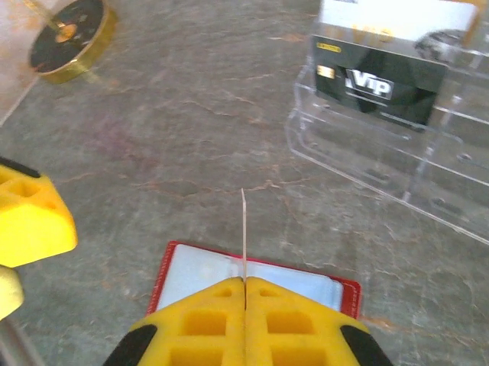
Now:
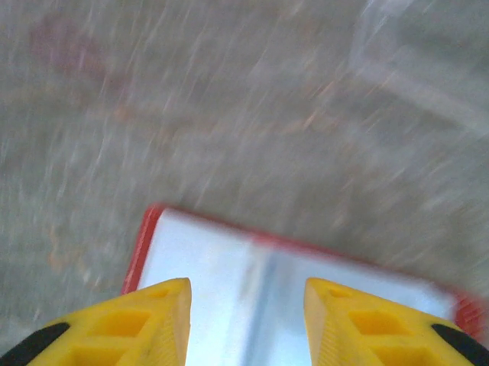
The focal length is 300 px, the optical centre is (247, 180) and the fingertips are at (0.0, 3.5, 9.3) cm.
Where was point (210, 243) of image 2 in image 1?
[206, 263]
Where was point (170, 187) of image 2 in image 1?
[182, 230]
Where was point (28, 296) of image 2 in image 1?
[87, 309]
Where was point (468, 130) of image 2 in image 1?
[355, 184]
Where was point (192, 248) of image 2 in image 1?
[195, 267]
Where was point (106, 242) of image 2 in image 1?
[141, 268]
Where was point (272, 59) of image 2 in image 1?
[244, 148]
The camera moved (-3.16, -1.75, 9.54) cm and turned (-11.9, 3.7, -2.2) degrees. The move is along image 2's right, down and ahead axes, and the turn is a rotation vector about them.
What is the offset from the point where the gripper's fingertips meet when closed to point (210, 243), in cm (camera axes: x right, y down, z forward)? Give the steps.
Match in image 1: (206, 263)
Lens distortion: small
Corrected for the turn = (206, 263) rotated by (11.9, -3.7, 2.2) degrees = (186, 197)
Disparity in y = 197 - 243 = -46 px
Pixels from centre = 197 - 180 = 17 px
Depth = (focal length * move down - pixels from centre * move ahead) / disparity = (300 * (-1.75) - 17 * 9.54) / (-46) = (-525 - 162.18) / (-46) = -687.18 / (-46) = 14.9 cm
Right of the camera = (x - centre x) * depth / focal length = (210 - 247) * 14.9 / 300 = -1.8 cm
Down from the camera = (y - centre y) * depth / focal length = (243 - 180) * 14.9 / 300 = 3.1 cm
From the fingertips = (right, down, depth) - fingertips = (-1.8, 3.1, 14.9) - (0.0, 3.5, 9.3) = (-1.8, -0.4, 5.6) cm
If I closed now, would that point be between the fingertips? no
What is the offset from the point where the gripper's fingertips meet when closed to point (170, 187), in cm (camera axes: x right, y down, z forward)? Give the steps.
Match in image 1: (182, 230)
Lens distortion: small
Corrected for the turn = (182, 230) rotated by (11.9, -3.7, 2.2) degrees = (162, 165)
Disparity in y = 165 - 187 = -22 px
Pixels from centre = 165 - 180 = -15 px
Depth = (focal length * move down - pixels from centre * move ahead) / disparity = (300 * (-1.75) - (-15) * 9.54) / (-22) = (-525 - (-143.1)) / (-22) = -381.9 / (-22) = 17.4 cm
Right of the camera = (x - centre x) * depth / focal length = (170 - 247) * 17.4 / 300 = -4.5 cm
Down from the camera = (y - centre y) * depth / focal length = (187 - 180) * 17.4 / 300 = 0.4 cm
From the fingertips = (right, down, depth) - fingertips = (-4.5, 0.4, 17.4) - (0.0, 3.5, 9.3) = (-4.5, -3.1, 8.1) cm
If I closed now, would that point be between the fingertips? no
